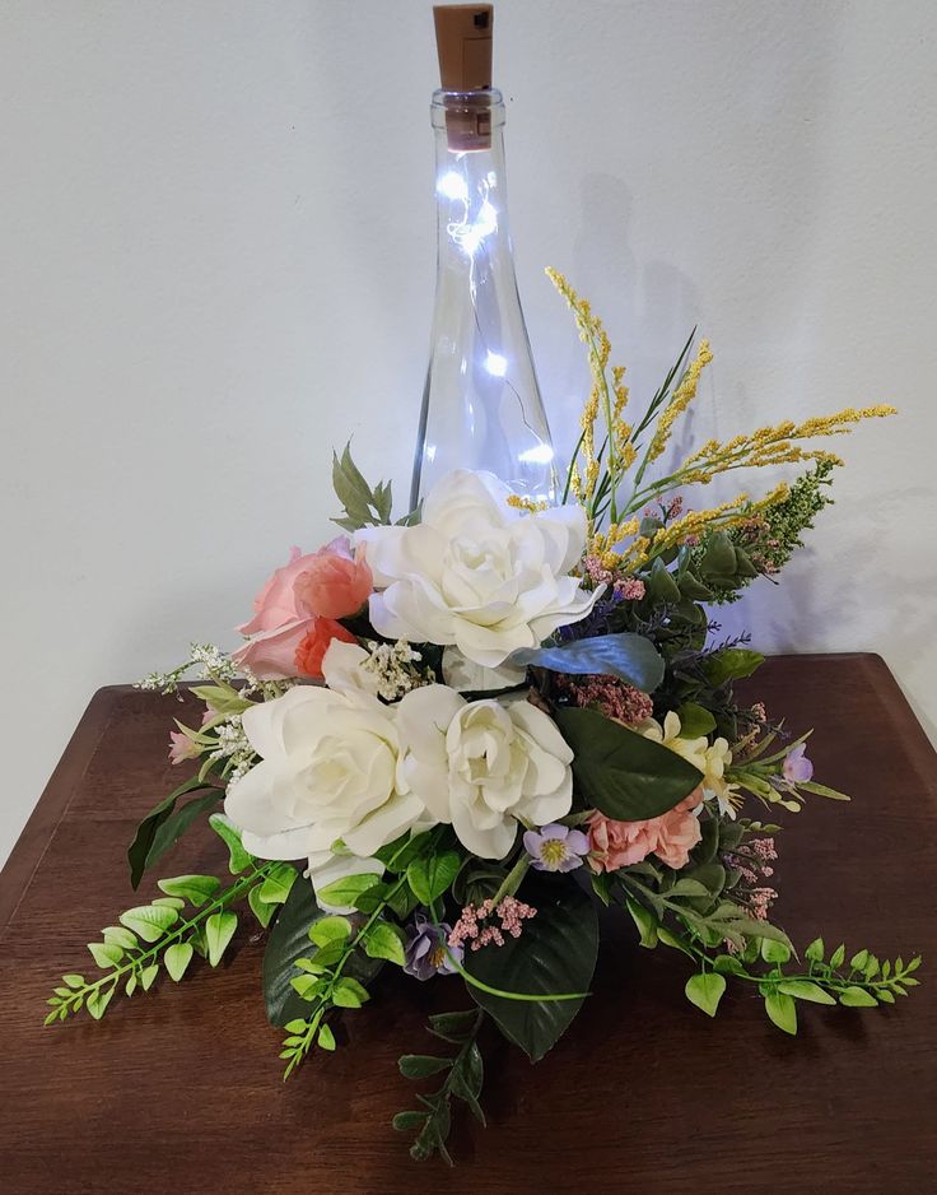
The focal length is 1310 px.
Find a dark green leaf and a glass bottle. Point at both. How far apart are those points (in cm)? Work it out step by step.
Dark green leaf: at (540, 965), depth ≈ 48.6 cm
Glass bottle: at (480, 317), depth ≈ 61.0 cm
Difference in the image plane ≈ 26.7 cm
Depth difference = 61.0 - 48.6 = 12.4 cm
Straight-line distance = √(difference in the image plane² + depth difference²) = √(26.7² + 12.4²) = 29.4 cm
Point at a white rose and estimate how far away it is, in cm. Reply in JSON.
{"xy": [478, 571], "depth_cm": 46.2}
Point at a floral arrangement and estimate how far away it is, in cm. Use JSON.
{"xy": [498, 752], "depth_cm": 45.4}
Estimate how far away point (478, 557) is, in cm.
47.0
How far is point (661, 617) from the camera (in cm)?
49.6
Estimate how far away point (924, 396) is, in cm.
67.7
